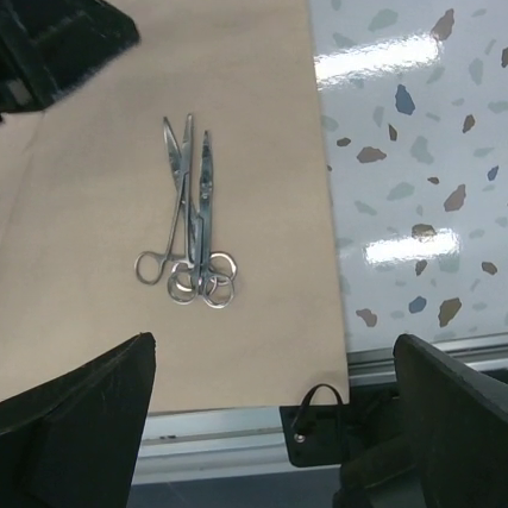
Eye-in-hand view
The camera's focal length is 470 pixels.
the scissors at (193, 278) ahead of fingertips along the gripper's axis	17 cm
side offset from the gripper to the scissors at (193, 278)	left: 7 cm
